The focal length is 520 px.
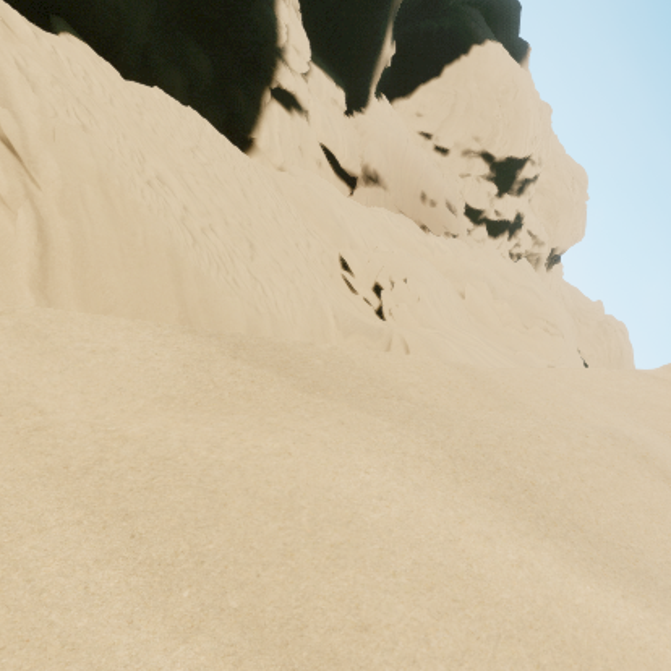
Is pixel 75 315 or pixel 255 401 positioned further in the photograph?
pixel 75 315

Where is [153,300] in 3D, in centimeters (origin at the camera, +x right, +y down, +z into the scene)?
(-300, -52, 928)

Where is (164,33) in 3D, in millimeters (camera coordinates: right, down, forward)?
(-6249, -11242, 21871)

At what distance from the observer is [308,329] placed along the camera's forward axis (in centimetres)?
1221

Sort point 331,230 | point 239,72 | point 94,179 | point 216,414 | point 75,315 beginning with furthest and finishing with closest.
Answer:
point 239,72 > point 331,230 > point 94,179 > point 75,315 > point 216,414

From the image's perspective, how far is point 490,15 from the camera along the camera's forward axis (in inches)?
2318

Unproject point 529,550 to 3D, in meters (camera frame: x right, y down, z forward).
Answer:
(0.55, 0.61, 1.37)

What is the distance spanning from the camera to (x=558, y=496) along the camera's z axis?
1.62 metres

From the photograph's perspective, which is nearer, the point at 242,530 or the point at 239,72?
the point at 242,530

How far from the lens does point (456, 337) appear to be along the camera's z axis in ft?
51.5

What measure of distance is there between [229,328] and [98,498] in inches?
349

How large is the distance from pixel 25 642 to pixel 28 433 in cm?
66

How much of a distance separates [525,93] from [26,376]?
56.2 m

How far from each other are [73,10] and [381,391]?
1977 centimetres

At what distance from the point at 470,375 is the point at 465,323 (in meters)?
17.4

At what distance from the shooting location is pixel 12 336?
1871 millimetres

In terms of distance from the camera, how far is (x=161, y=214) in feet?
32.8

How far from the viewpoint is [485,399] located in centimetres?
217

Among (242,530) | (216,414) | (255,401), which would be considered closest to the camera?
(242,530)

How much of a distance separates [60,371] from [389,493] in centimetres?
114

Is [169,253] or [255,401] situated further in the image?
[169,253]

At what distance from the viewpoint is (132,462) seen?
144cm

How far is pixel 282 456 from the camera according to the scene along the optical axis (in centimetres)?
146
